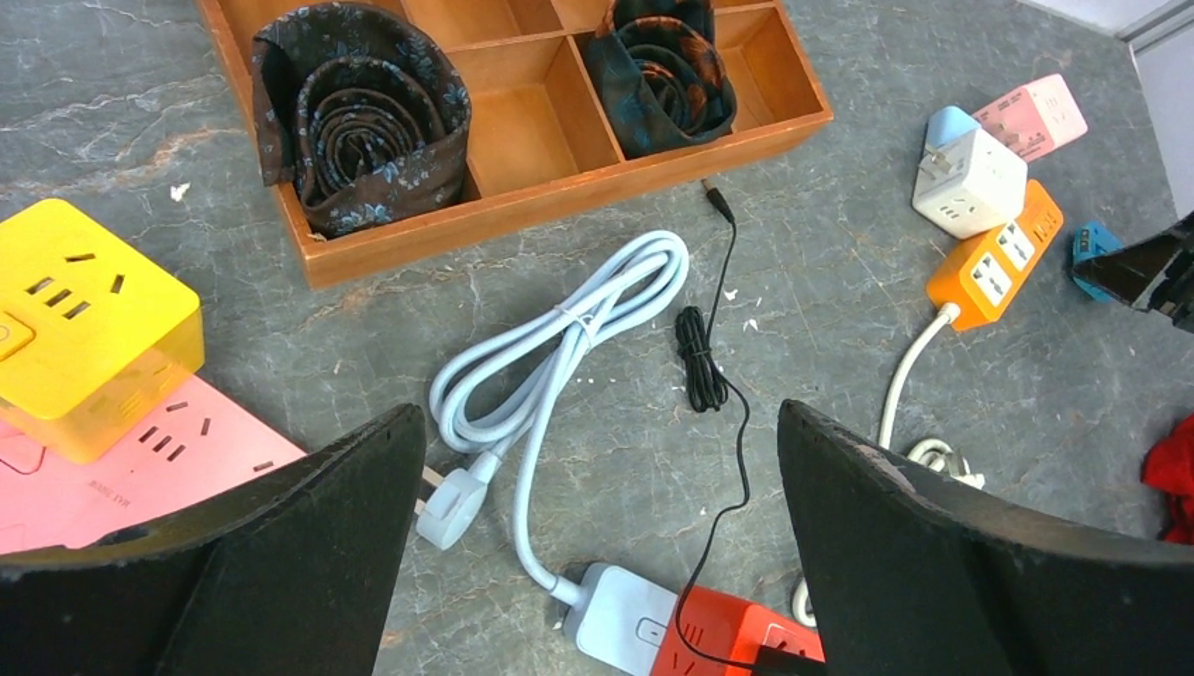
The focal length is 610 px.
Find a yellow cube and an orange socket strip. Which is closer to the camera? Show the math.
Yellow cube: at (102, 320), depth ≈ 19.8 cm
Orange socket strip: at (984, 271), depth ≈ 46.6 cm
Depths: 19.8 < 46.6
Answer: yellow cube
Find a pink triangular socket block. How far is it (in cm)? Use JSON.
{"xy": [200, 447], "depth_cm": 24.7}
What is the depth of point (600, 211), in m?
0.382
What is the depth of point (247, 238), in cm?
30.1
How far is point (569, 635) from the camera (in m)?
0.303
